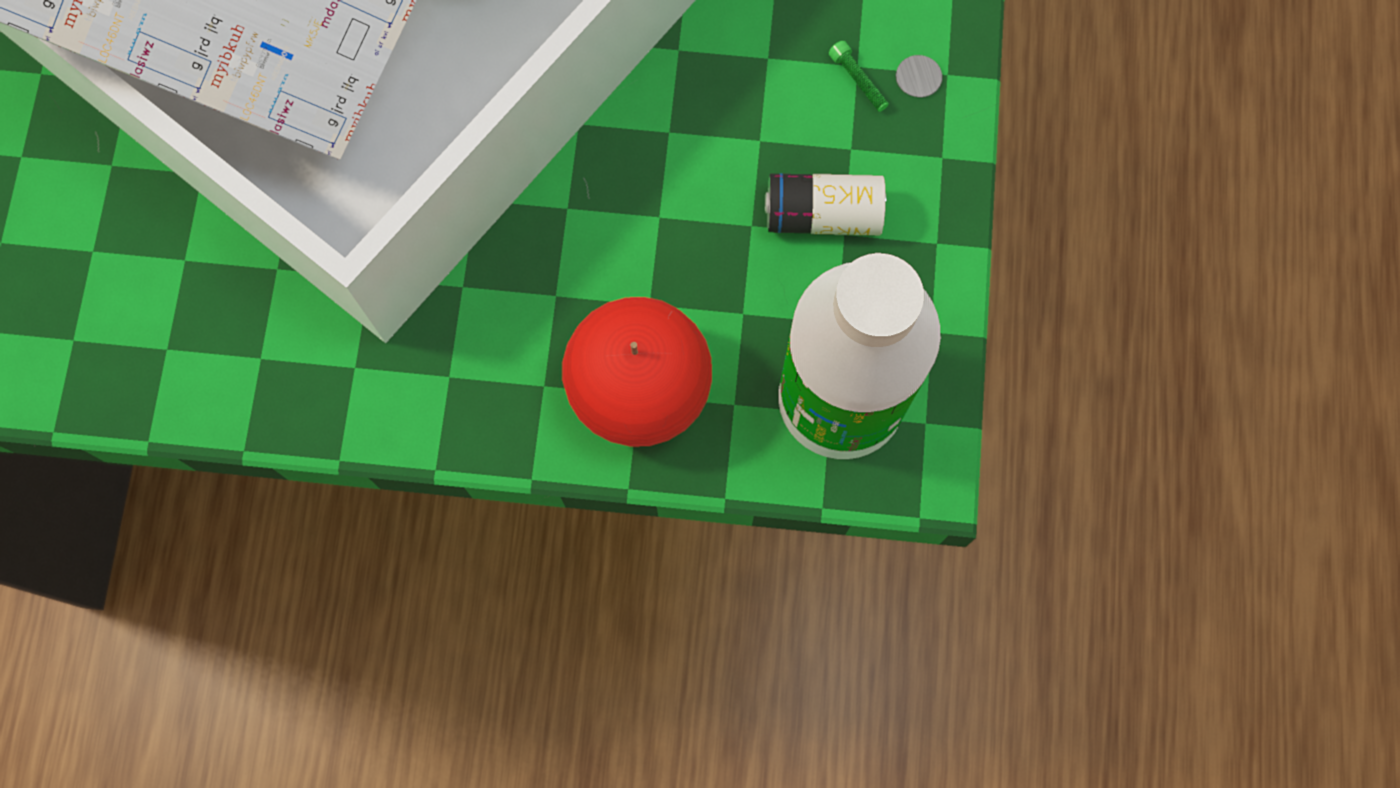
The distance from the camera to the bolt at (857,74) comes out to 674 millimetres.
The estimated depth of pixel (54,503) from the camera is 1268 millimetres.
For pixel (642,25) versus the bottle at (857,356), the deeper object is pixel (642,25).
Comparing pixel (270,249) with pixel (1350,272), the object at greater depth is pixel (1350,272).
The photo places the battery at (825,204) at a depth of 638 millimetres.
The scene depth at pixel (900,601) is 1395 millimetres.
